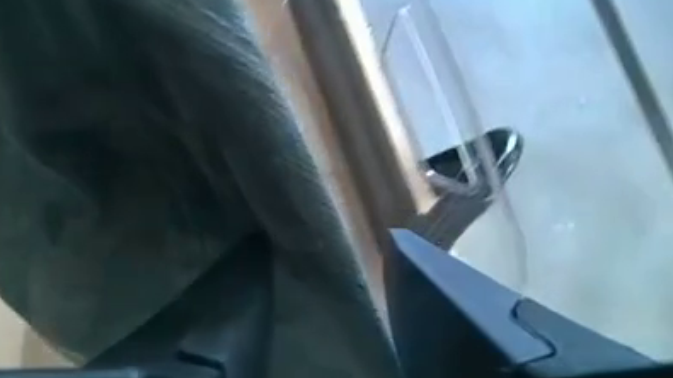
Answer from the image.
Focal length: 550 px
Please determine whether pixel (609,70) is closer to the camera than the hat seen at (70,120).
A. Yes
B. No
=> B
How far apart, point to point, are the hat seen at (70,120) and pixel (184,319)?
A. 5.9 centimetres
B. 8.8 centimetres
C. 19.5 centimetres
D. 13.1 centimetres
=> A
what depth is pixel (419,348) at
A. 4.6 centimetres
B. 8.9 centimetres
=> B
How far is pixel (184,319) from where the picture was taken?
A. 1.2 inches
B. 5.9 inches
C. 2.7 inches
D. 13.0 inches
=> C
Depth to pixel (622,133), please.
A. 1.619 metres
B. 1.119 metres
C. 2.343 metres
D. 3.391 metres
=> A
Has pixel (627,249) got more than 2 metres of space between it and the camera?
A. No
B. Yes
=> A
